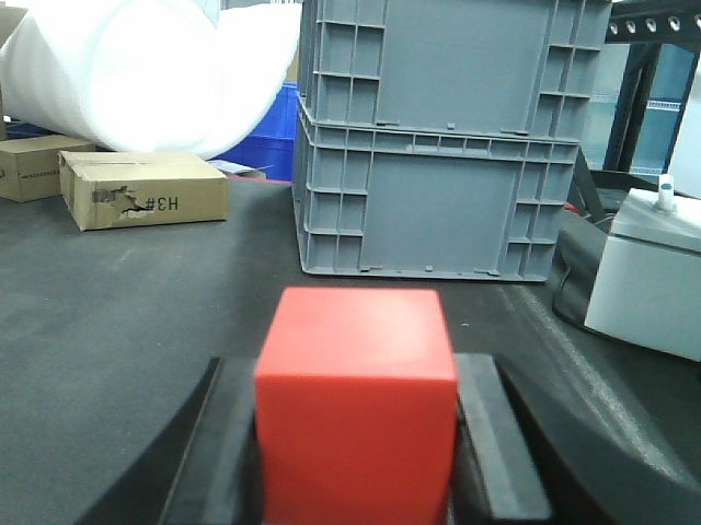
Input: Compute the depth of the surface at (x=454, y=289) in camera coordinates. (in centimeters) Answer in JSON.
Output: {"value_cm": 80.5}
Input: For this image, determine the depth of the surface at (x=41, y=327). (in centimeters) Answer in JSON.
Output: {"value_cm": 61.1}
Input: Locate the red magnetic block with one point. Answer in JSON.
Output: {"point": [356, 373]}
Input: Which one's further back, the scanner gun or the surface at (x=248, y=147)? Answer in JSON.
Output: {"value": null}
